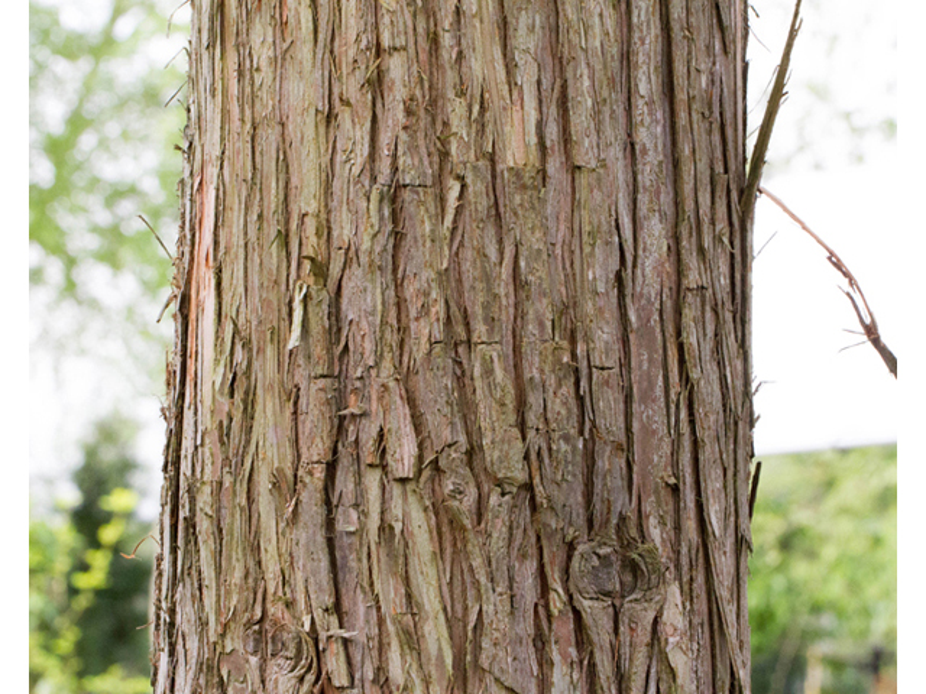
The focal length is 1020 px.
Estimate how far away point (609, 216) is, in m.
0.772
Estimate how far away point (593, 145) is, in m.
0.771
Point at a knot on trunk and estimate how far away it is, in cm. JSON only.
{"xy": [595, 571], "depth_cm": 74.0}
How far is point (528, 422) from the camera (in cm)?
74.5
